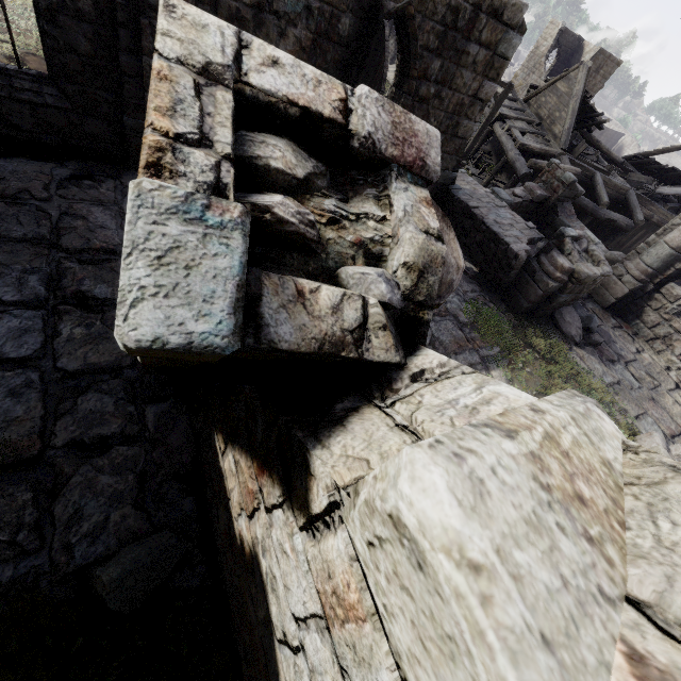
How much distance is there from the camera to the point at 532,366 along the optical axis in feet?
26.5

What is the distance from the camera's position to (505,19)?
296 inches

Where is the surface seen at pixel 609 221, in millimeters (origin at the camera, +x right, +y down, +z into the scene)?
(14006, -6185, 17750)

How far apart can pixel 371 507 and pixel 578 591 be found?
435 millimetres

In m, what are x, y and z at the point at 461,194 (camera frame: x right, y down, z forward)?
(3.82, -4.63, 10.77)

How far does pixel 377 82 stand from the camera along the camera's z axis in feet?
22.3

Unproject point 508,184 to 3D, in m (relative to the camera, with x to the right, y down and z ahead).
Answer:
(8.44, -7.85, 17.14)

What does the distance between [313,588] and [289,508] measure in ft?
1.00

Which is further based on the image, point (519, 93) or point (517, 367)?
point (519, 93)

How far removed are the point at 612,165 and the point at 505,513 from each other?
2518 cm

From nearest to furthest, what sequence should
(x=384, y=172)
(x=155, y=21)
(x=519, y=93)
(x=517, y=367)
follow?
(x=384, y=172) → (x=155, y=21) → (x=517, y=367) → (x=519, y=93)

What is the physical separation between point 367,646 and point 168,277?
1.22m

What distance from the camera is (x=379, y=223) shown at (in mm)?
1646

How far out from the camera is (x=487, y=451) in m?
0.78

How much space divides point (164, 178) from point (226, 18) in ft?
23.5

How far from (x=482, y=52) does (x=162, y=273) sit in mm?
10339

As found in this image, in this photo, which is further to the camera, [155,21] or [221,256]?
[155,21]

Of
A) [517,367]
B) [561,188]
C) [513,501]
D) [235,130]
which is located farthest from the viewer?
[561,188]

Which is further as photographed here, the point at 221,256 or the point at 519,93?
the point at 519,93

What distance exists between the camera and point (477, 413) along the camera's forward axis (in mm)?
1225

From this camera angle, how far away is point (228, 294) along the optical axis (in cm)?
100

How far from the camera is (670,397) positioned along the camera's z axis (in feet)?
32.6

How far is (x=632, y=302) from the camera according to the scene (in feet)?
38.6
